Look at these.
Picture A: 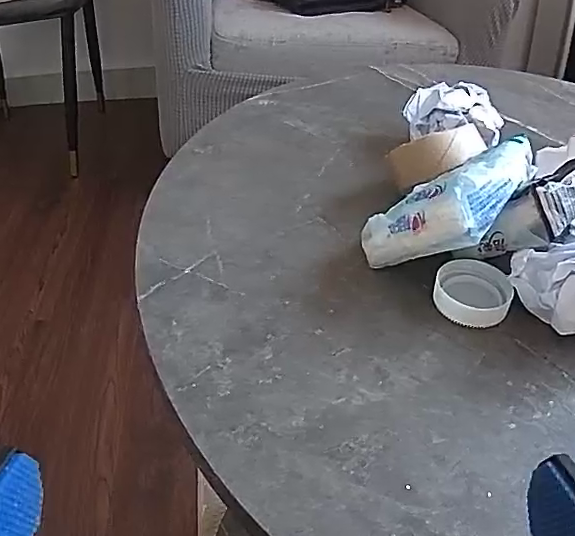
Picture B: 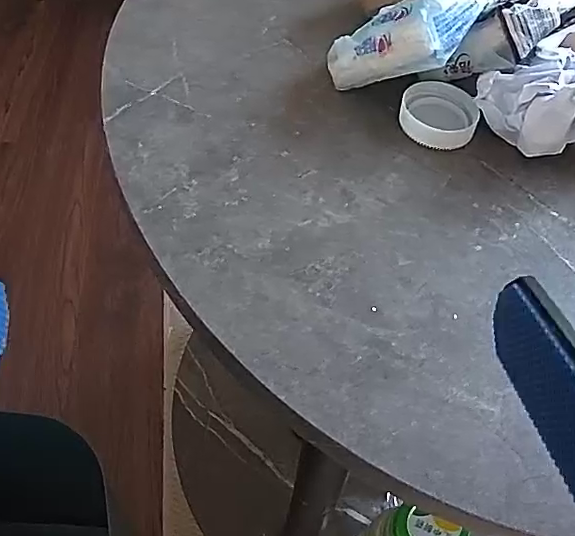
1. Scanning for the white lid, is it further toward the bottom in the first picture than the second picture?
Yes
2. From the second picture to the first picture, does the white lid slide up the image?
No
